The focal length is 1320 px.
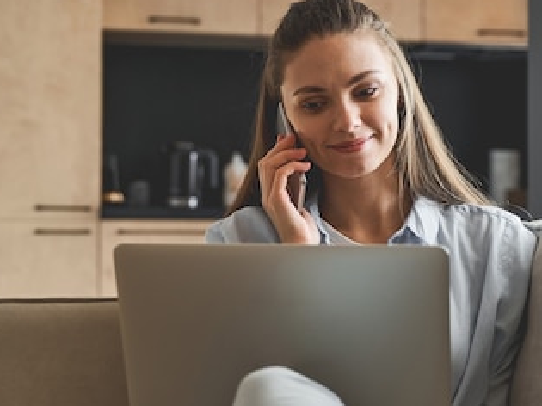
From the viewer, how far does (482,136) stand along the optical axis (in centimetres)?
529

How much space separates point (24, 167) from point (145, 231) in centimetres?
46

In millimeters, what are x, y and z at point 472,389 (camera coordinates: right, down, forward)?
(251, 233, 1674)

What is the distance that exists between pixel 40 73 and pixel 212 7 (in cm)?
68

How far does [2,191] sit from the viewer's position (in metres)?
4.34

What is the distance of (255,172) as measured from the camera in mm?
2014

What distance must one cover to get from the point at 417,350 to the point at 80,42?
3.24 metres

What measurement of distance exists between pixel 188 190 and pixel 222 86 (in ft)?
1.66

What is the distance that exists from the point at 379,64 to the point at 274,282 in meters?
0.65

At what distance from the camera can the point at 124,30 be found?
4591 millimetres

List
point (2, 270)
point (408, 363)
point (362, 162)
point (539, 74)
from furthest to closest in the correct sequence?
1. point (2, 270)
2. point (539, 74)
3. point (362, 162)
4. point (408, 363)

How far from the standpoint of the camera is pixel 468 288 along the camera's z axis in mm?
1735

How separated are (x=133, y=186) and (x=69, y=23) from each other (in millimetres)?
653

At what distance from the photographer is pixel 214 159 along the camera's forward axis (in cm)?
483

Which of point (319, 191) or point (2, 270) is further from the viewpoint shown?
point (2, 270)

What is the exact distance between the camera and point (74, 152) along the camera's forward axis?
4391 mm

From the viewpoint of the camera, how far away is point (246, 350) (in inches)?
53.5

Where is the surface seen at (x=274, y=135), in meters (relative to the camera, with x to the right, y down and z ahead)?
(0.01, -0.10, 2.04)

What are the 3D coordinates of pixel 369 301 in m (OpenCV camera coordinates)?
(0.10, 0.10, 1.33)

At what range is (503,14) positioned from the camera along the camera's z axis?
4.92 metres

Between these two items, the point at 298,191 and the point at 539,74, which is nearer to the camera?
the point at 298,191

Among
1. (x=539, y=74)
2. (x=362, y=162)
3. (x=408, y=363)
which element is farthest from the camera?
(x=539, y=74)

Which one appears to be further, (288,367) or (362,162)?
(362,162)
